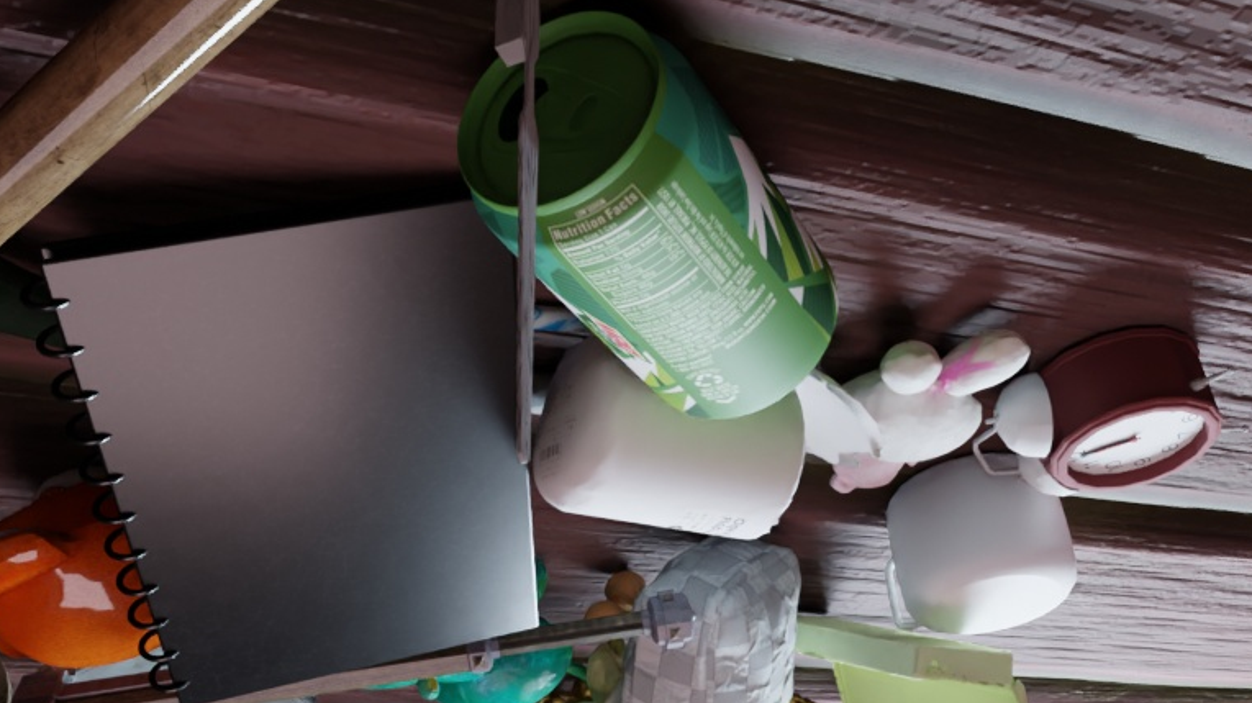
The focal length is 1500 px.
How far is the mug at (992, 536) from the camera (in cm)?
81.2
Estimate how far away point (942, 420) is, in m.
0.679
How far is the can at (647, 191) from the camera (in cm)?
52.2
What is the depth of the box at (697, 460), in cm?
64.6
